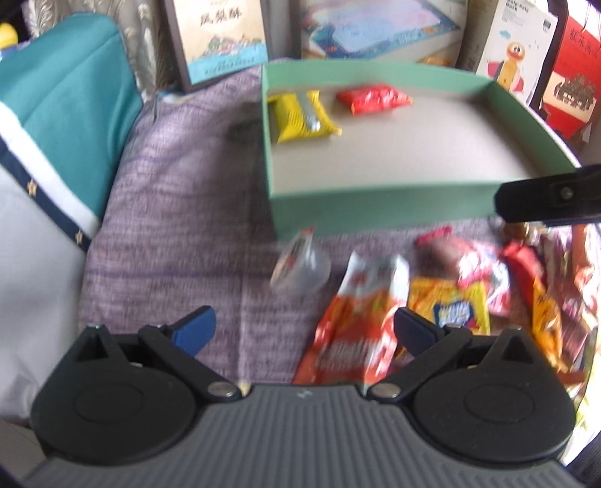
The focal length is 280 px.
Prompt: Give me the depth of the purple woven cloth @ [180, 210]. Round it.
Response: 25 centimetres.

Prompt: Distance of point [369, 357] from the lens? Round it.
Response: 16 centimetres.

Prompt: what depth is point [352, 374] at
Round it.
Response: 16 centimetres.

Prompt: Farther one, point [485, 64] or point [137, 256]?
Response: Point [485, 64].

Prompt: Between point [326, 299] and point [497, 88], which is further from where the shot was taken?
Response: Point [497, 88].

Prompt: Judging from the image, how far is point [137, 256] from the purple woven cloth @ [180, 210]? Round it.
Response: 6 centimetres.

Prompt: Check whether the distance from the camera to point [193, 367] is below 3 centimetres.
Response: No.

Prompt: How far is point [485, 64] to point [369, 357]? Round it.
Response: 52 centimetres.

